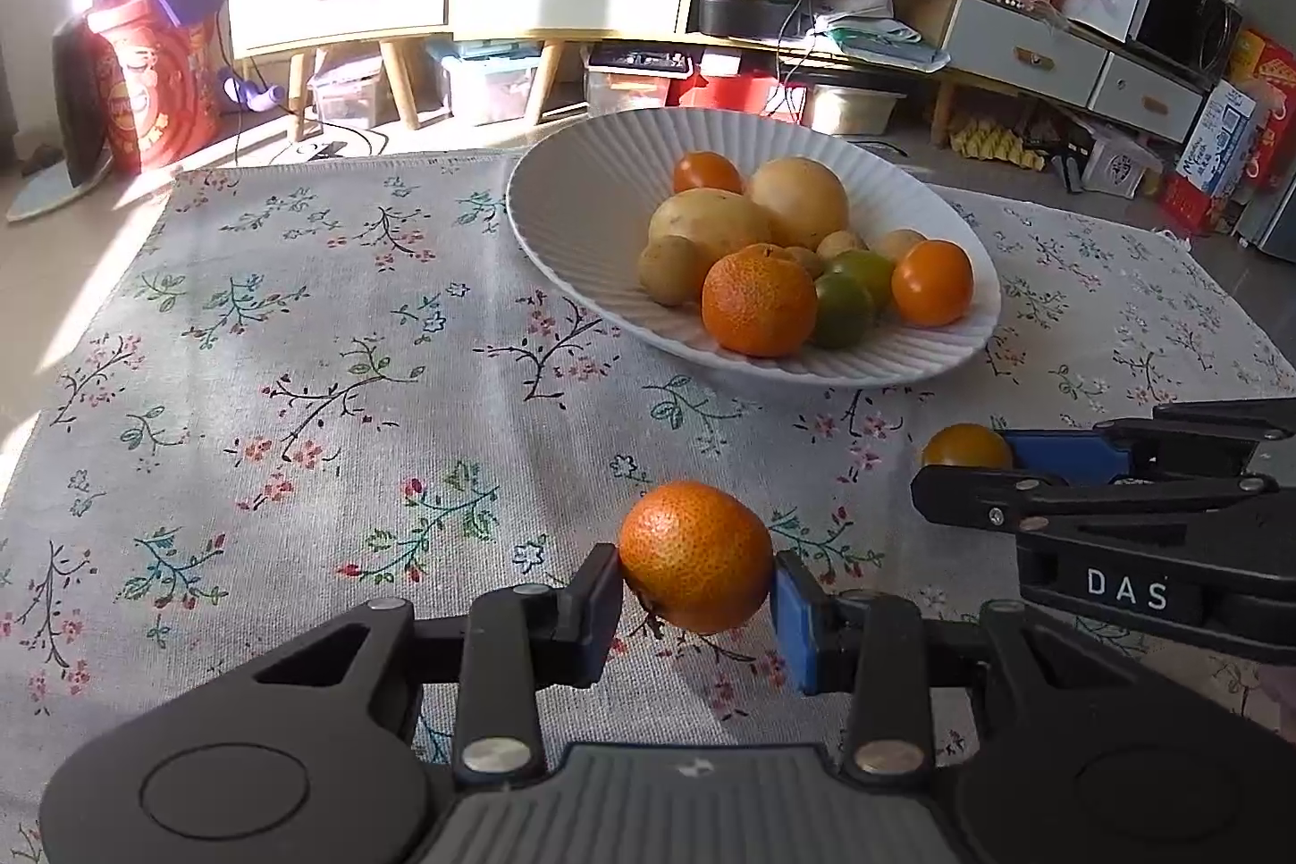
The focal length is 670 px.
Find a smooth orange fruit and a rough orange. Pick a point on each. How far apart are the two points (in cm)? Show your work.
Smooth orange fruit: at (697, 557), depth ≈ 13.6 cm
Rough orange: at (757, 296), depth ≈ 19.7 cm
Difference in the image plane ≈ 6.7 cm
Depth difference = 19.7 - 13.6 = 6.1 cm
Distance = √(difference in the image plane² + depth difference²) = √(6.7² + 6.1²) = 9.1 cm
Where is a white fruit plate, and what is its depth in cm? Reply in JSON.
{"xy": [583, 195], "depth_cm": 27.5}
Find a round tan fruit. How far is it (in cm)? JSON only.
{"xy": [806, 203], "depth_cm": 27.7}
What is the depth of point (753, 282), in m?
0.197
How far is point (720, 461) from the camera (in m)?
0.219
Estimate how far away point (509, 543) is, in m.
0.181
